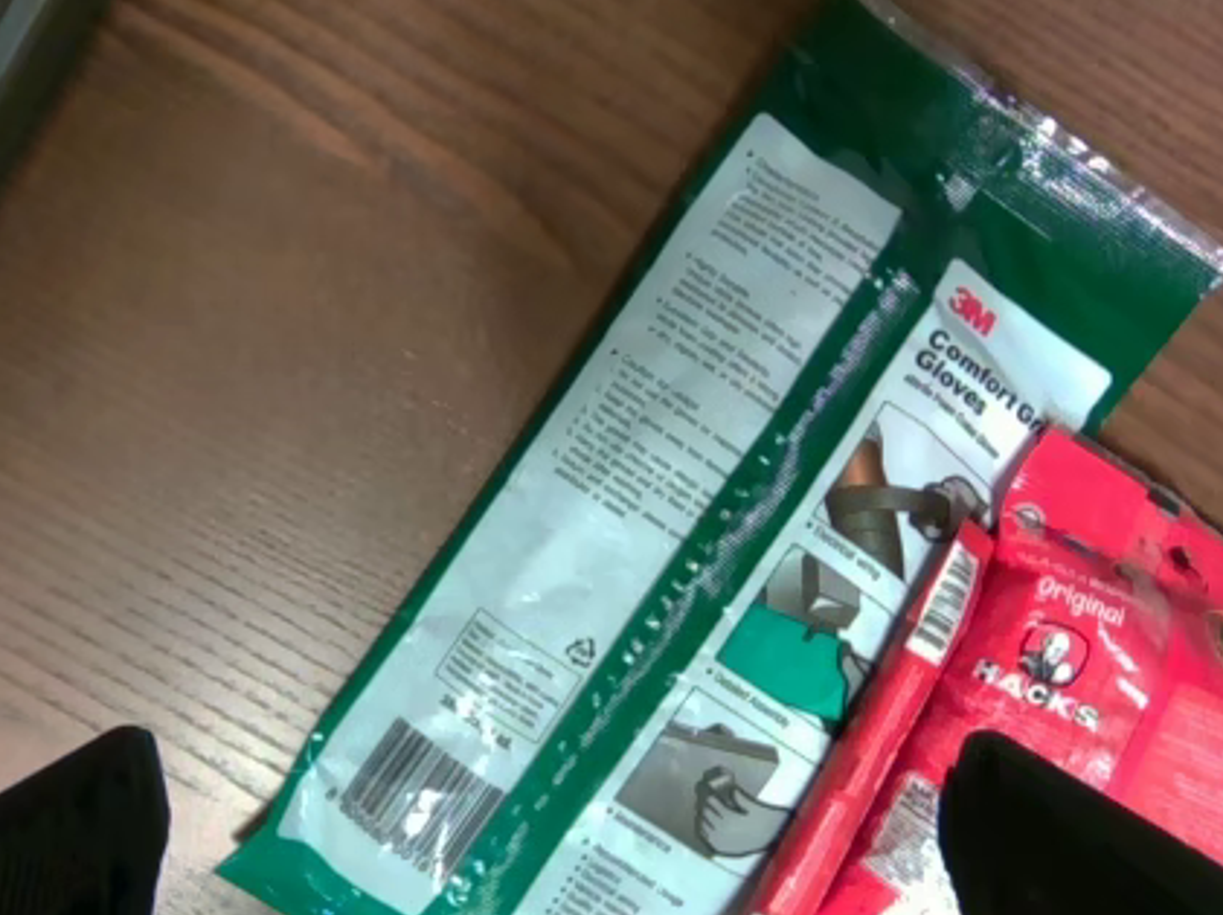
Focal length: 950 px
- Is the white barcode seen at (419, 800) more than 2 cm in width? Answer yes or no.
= Yes.
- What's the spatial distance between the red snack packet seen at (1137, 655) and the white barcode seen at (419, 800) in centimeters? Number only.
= 19.6
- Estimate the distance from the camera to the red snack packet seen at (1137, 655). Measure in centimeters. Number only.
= 24.8
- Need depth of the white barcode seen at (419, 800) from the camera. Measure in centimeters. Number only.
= 25.9
